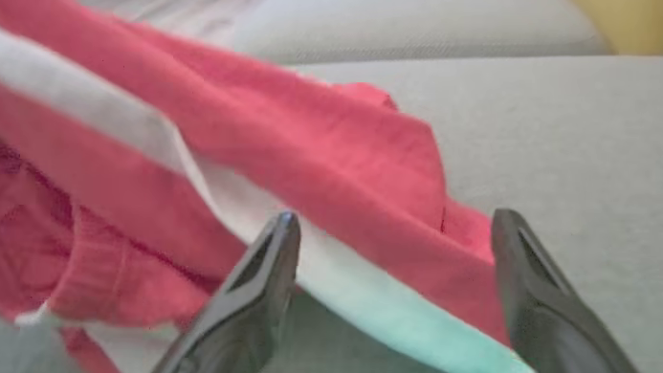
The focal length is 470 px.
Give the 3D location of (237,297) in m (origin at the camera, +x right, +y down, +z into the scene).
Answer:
(-0.017, 0.020, 0.087)

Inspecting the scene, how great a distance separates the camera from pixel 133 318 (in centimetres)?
16.0

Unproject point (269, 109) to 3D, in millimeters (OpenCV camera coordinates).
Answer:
(-26, -32, 204)

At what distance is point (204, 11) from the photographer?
2.279 m

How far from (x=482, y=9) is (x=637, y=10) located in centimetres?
20.3

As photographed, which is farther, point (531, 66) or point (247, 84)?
point (531, 66)

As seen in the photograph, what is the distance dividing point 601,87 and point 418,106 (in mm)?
153

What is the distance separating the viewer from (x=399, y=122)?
21.1 centimetres

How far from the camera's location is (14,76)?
161 mm

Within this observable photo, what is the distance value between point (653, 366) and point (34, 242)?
0.236 metres

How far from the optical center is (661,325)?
0.177m

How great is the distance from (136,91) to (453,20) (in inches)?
21.91

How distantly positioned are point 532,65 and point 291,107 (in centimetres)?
28.4

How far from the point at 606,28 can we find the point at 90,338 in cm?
73.3

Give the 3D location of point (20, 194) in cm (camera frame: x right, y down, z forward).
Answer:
(-11.2, 0.3, 18.3)

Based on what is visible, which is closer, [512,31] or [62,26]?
[62,26]

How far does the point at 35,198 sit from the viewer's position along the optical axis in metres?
0.183

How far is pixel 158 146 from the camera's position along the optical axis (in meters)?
0.169

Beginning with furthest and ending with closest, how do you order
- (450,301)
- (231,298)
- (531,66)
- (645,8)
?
(645,8)
(531,66)
(450,301)
(231,298)

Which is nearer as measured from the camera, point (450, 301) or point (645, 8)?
point (450, 301)

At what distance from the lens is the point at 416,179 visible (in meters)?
0.202

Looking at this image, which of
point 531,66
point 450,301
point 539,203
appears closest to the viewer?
point 450,301

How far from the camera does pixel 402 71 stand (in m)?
0.414
